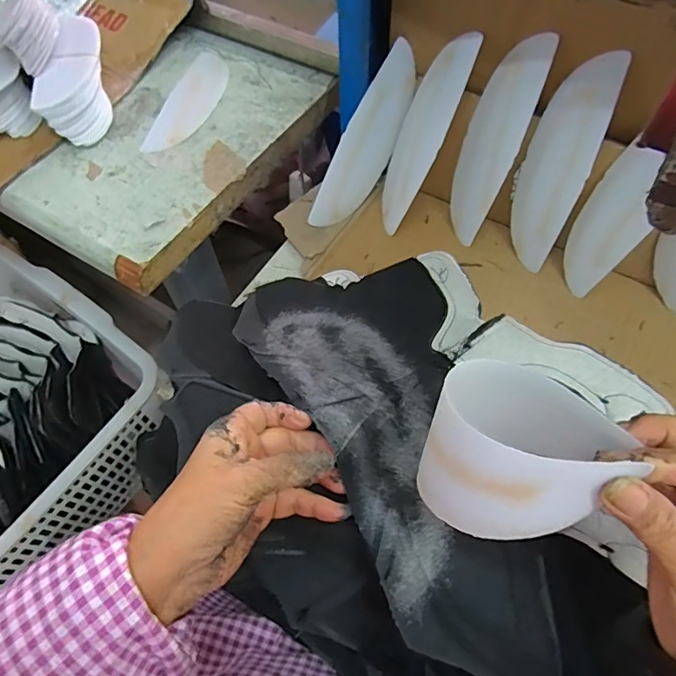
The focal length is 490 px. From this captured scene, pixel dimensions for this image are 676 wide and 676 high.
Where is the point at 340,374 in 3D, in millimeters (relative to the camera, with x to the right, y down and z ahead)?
(2, 27, 359)

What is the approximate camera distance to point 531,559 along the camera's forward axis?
11.36 inches

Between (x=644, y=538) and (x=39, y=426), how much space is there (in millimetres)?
674

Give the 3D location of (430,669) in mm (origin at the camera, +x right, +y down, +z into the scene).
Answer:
(65, 234, 344)

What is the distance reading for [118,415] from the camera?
60.0 cm

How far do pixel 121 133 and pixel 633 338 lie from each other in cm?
67.5

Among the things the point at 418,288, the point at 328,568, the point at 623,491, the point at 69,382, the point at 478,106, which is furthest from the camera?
the point at 69,382

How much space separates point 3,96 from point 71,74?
9.2 centimetres

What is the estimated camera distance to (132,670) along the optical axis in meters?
0.25

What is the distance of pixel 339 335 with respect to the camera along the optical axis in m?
0.39

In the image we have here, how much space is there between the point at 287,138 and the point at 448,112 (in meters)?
0.23

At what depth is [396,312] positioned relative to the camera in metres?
0.41

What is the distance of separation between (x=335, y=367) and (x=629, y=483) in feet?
0.67

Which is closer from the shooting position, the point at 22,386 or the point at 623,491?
the point at 623,491

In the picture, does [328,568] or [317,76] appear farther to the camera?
[317,76]

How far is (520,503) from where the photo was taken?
21.9 cm

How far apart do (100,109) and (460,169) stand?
472mm

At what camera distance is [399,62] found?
1.786 ft

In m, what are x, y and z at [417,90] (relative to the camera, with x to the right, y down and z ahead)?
(0.092, -0.287, 0.566)

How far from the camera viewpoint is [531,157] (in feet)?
1.77

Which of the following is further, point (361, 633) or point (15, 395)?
point (15, 395)

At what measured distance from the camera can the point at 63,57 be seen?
0.62 m

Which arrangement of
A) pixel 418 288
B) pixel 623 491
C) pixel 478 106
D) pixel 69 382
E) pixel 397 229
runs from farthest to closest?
pixel 69 382 → pixel 397 229 → pixel 478 106 → pixel 418 288 → pixel 623 491
